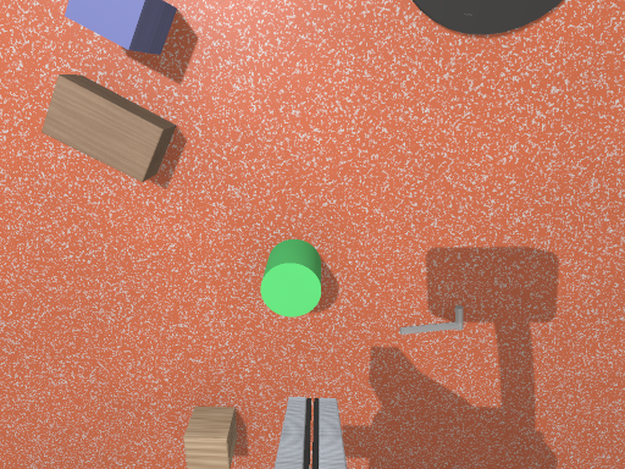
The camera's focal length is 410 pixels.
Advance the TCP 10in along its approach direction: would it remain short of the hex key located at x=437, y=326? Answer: no
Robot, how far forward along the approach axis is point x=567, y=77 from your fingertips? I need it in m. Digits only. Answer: 0.118
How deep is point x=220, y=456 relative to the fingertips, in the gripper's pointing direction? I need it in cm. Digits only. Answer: 9.8
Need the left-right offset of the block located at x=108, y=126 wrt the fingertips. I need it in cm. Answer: 10.0 to the left
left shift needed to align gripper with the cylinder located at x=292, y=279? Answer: yes
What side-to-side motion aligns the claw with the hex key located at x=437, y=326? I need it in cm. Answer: 7.5 to the right
